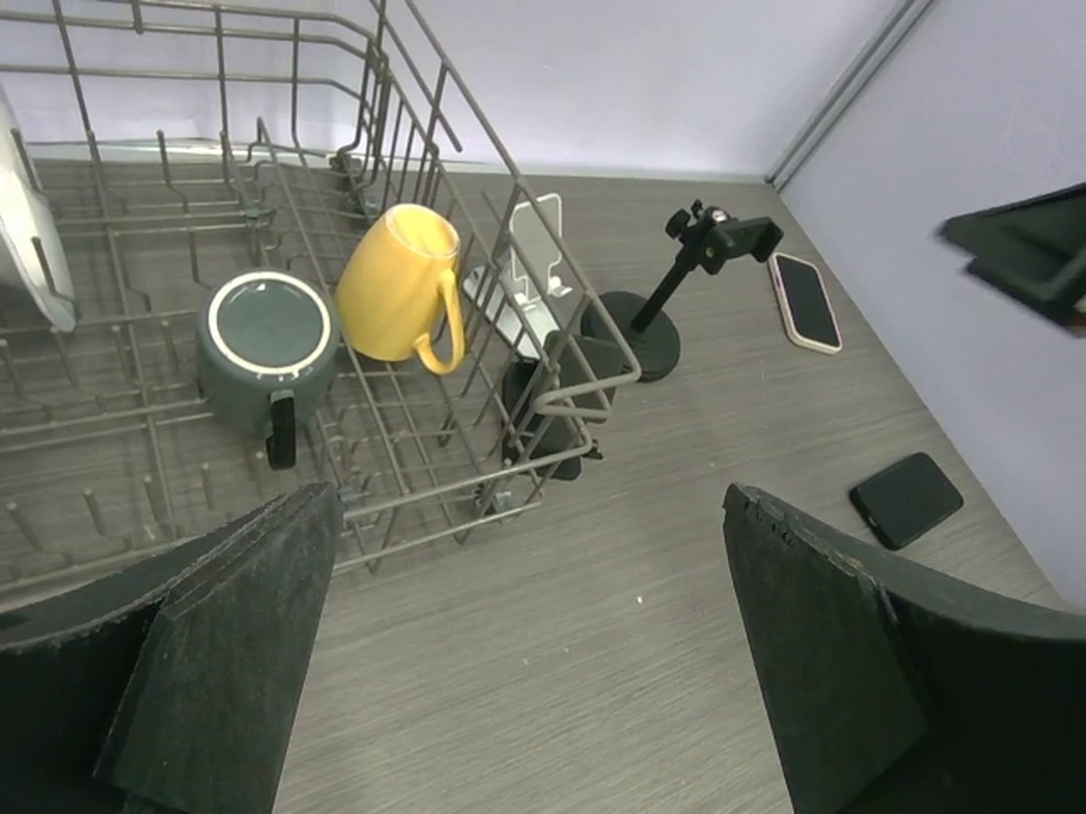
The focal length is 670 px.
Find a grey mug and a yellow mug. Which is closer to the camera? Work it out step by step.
Grey mug: at (265, 333), depth ≈ 40.8 cm
Yellow mug: at (399, 280), depth ≈ 46.8 cm
Comparison: 40.8 < 46.8
Closer to the camera: grey mug
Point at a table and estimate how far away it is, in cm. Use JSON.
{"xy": [528, 562], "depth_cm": 52.9}
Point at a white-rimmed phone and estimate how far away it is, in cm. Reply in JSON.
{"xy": [806, 301], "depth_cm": 85.3}
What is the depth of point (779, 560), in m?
0.114
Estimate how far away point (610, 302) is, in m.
0.707
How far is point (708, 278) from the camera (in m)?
0.815
